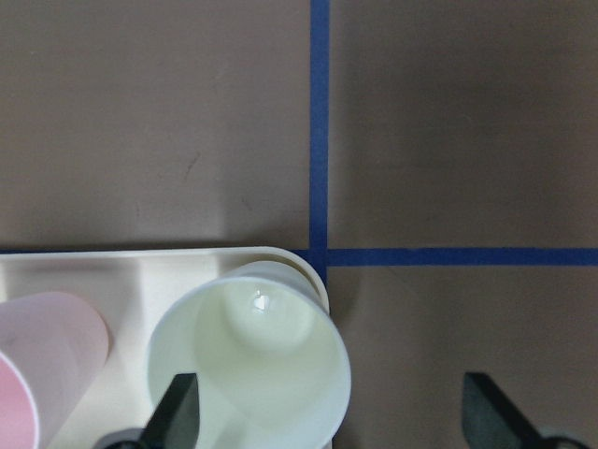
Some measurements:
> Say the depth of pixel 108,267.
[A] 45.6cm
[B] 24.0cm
[B]
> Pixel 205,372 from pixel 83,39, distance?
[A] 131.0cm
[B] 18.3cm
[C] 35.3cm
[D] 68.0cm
[B]
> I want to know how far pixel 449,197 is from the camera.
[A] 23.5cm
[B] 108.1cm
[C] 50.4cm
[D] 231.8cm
[A]
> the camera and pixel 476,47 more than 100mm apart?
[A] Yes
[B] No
[A]
